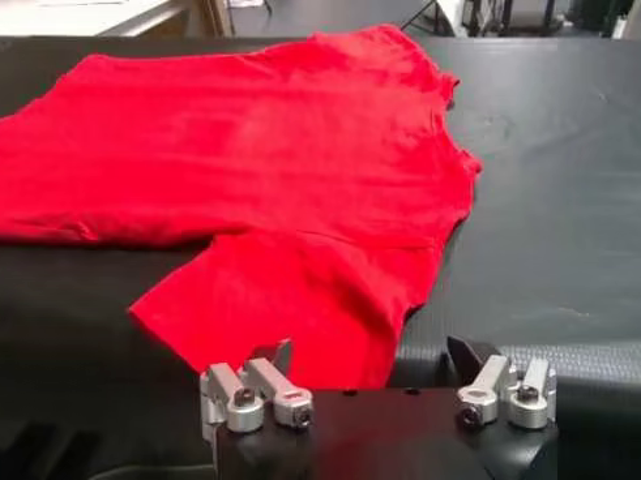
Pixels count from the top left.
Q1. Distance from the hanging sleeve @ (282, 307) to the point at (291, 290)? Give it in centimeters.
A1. approximately 1.4 cm

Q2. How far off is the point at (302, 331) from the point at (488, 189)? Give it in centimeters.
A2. approximately 19.6 cm

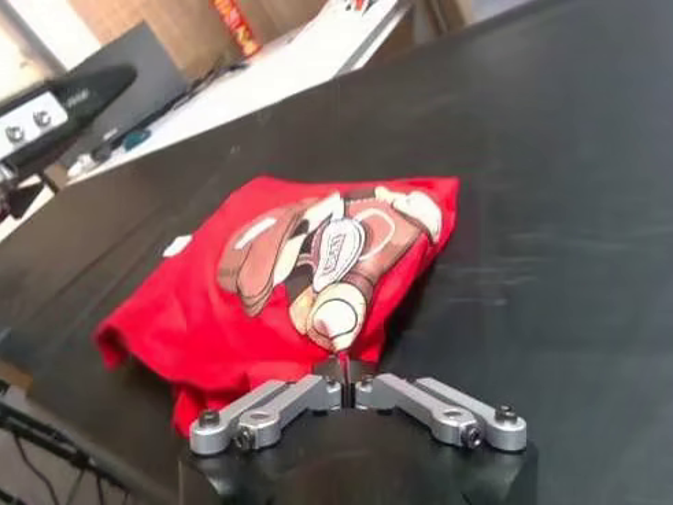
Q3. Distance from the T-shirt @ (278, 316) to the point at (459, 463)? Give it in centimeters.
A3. approximately 13.0 cm

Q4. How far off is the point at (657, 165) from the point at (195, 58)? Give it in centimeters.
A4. approximately 189.7 cm

